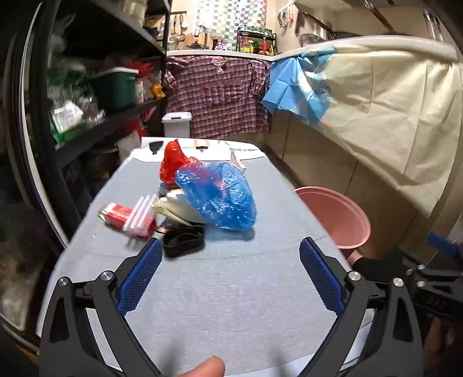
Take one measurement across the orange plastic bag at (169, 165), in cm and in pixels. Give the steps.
Actual size ≈ 6.2 cm
Opposite edges: (160, 175), (183, 152)
Apparent size = √((183 − 160)² + (175 − 152)²) = 33 px
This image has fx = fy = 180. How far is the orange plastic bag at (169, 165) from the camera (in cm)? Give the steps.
Distance = focal length × actual size / apparent size = 180 × 6.2 / 33 = 33.8 cm
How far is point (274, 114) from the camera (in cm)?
122.6
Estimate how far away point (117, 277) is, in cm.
6.6
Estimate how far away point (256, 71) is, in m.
1.107
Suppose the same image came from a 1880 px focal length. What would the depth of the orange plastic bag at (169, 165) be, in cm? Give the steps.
Distance = focal length × actual size / apparent size = 1880 × 6.2 / 33 = 353.2 cm
